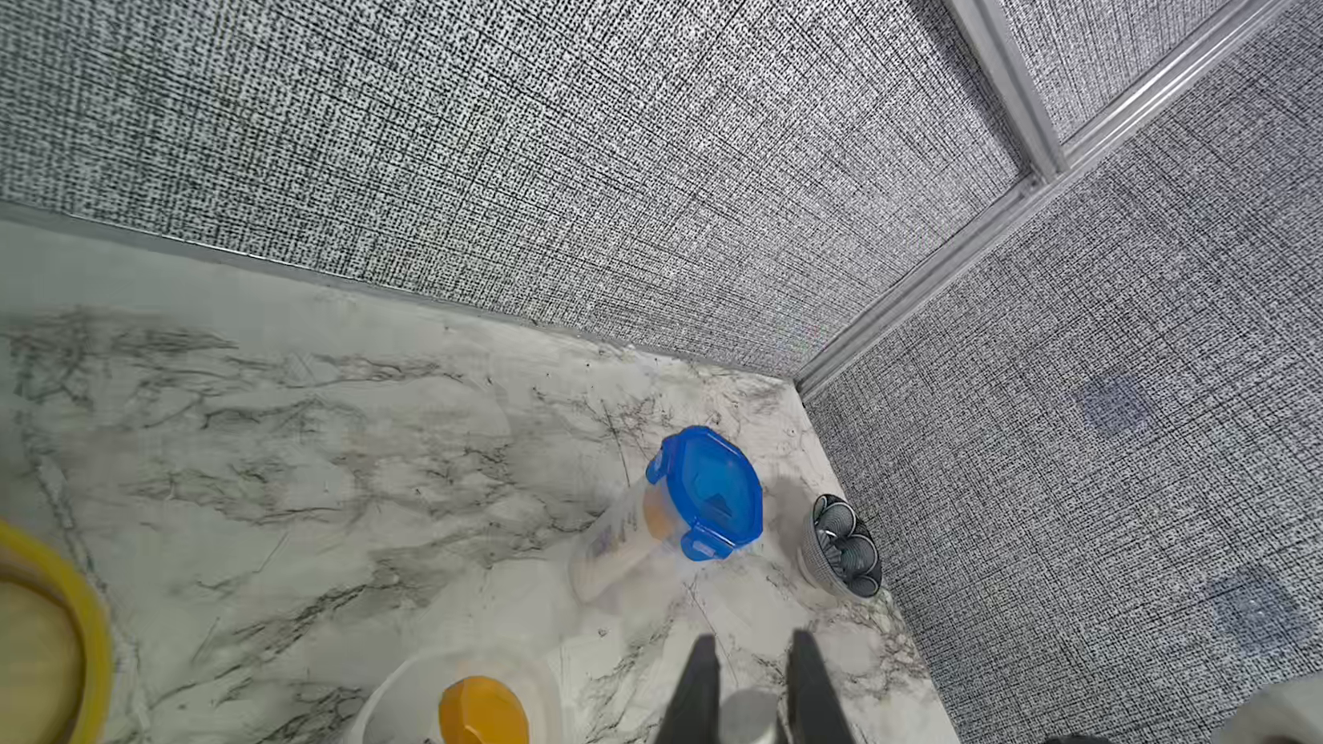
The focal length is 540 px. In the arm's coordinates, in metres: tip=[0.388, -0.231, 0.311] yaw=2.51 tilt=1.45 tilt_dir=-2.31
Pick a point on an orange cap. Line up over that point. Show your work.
Orange cap: pixel (481, 706)
Spot straight below the gripper: below the image
Offset right in the image ≈ 0.016 m
Offset up in the image ≈ 0.050 m
Image right, in the arm's axes = (cos(yaw), sin(yaw)) = (cos(2.51), sin(2.51)) = (-0.807, 0.590)
Image up, in the arm's axes = (-sin(yaw), cos(yaw)) = (-0.590, -0.807)
Move = offset right * image right + offset up * image up = 0.016 * (-0.807, 0.590) + 0.050 * (-0.590, -0.807) = (-0.042, -0.031) m
New position = tip + move = (0.388, -0.231) + (-0.042, -0.031) = (0.346, -0.262) m
Length of the move = sqrt((-0.042)^2 + (-0.031)^2) = 0.052 m
Lined up to begin with (within 0.02 m)? 0.052 >= 0.02, so no
